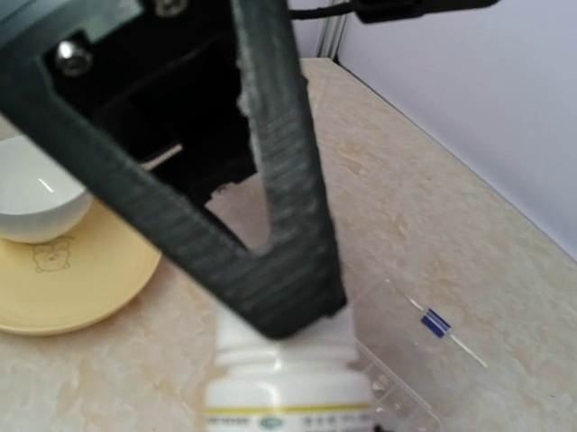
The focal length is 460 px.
Of the two, the spot at pixel 131,192 and the spot at pixel 388,344, the one nearest the camera is the spot at pixel 131,192.
The distance between the lens and the spot at pixel 425,21 is seventy-two centimetres.
The spot at pixel 162,259 is at a depth of forty-one centimetres.
In this photo, of the spot at pixel 471,368 and the spot at pixel 354,87, the more distant one is the spot at pixel 354,87.
The spot at pixel 248,198 has a depth from the camera of fifty-one centimetres.
Straight-line distance, the spot at pixel 131,192 to the spot at pixel 162,259: thirty-five centimetres.
